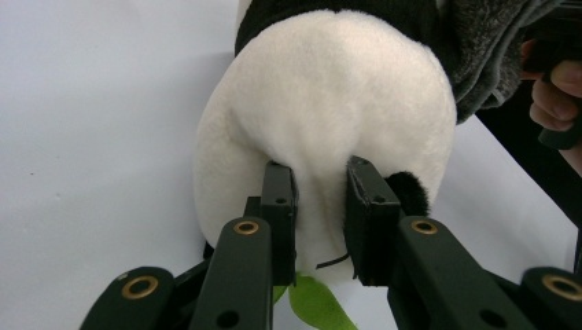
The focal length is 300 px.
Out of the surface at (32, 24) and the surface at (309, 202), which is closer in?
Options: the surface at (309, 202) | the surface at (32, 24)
the surface at (309, 202)
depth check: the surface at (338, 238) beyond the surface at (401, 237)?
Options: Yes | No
Yes
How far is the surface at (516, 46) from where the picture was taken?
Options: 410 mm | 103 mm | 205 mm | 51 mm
205 mm
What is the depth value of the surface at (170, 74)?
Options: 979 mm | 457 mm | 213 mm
213 mm
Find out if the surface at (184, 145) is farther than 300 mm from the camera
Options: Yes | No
No
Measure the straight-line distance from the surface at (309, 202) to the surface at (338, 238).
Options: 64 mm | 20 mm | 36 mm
20 mm
